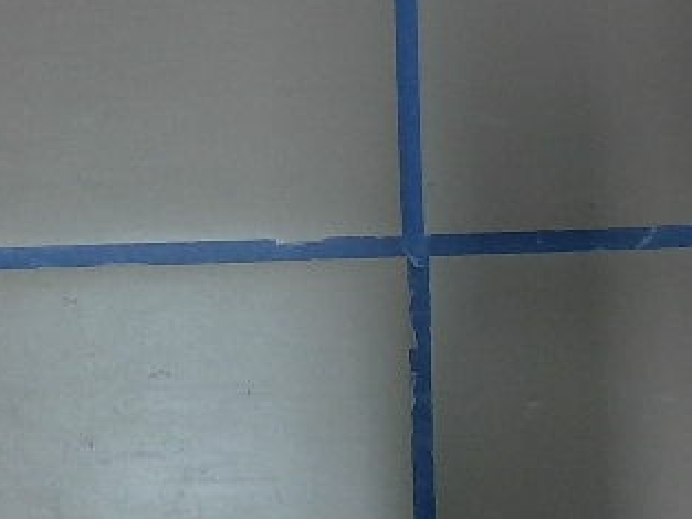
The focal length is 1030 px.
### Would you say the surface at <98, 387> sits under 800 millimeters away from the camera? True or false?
true

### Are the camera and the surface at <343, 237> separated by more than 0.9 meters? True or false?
false

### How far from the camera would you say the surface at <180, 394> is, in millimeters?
It's about 466 millimeters away.

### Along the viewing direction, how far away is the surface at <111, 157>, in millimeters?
It's roughly 462 millimeters from the lens.

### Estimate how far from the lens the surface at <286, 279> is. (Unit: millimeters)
It's 464 millimeters away.

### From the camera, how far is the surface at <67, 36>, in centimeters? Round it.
Roughly 46 centimeters.

